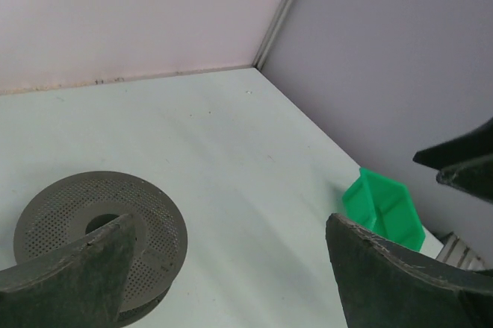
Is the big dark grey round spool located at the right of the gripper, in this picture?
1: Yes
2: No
2
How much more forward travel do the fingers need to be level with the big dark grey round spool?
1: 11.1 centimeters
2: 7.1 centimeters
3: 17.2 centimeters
3
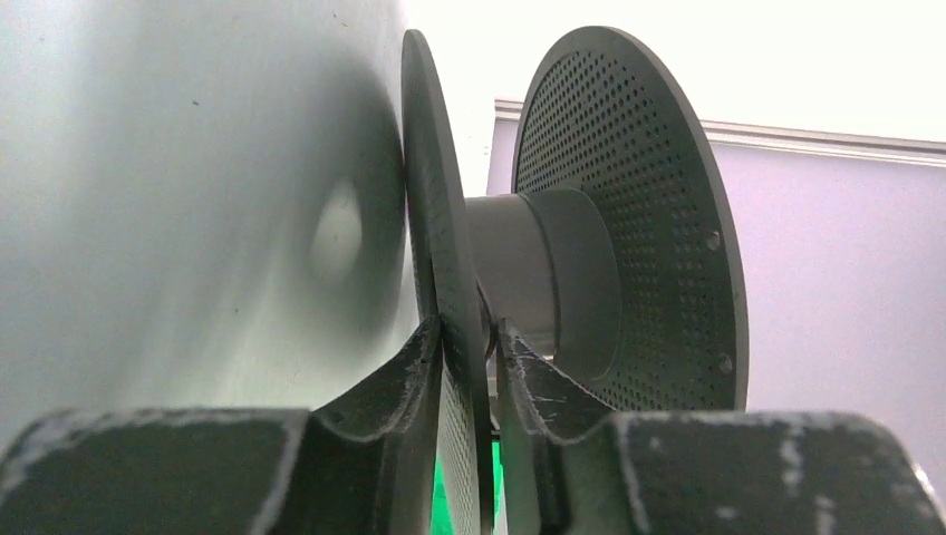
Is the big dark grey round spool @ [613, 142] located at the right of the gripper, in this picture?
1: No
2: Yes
2
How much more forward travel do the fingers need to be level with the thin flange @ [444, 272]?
0.6 centimeters
